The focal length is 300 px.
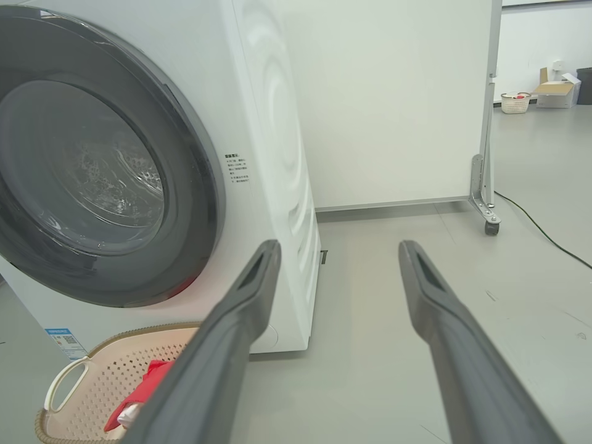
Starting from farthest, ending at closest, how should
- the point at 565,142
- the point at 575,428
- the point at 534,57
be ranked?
the point at 534,57
the point at 565,142
the point at 575,428

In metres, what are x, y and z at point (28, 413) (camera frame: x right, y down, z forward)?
(-0.585, 0.417, 0.656)

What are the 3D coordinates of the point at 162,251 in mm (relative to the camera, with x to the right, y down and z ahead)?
(-212, 48, 501)

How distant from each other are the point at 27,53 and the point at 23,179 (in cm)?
20.0

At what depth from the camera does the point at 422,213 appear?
3.759 feet

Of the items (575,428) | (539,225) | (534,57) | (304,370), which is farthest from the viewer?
(534,57)

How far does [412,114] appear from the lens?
98.1 cm

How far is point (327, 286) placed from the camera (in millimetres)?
850

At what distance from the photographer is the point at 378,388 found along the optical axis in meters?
0.534

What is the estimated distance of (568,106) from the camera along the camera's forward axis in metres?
2.527

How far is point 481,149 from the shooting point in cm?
99.3

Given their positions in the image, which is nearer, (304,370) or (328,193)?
(304,370)

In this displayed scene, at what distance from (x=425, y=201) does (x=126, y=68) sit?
38.77 inches

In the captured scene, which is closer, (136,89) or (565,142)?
(136,89)

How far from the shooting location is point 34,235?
0.513 m

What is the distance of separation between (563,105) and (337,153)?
2848 mm

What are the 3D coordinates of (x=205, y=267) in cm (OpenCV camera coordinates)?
(-16.2, 8.2, 55.3)

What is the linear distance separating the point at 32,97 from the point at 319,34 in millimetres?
756

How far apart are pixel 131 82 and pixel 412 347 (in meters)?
0.648

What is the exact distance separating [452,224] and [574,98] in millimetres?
2764

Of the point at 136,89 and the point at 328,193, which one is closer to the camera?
the point at 136,89

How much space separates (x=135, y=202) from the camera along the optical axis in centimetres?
53.5

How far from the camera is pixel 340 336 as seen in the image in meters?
0.674
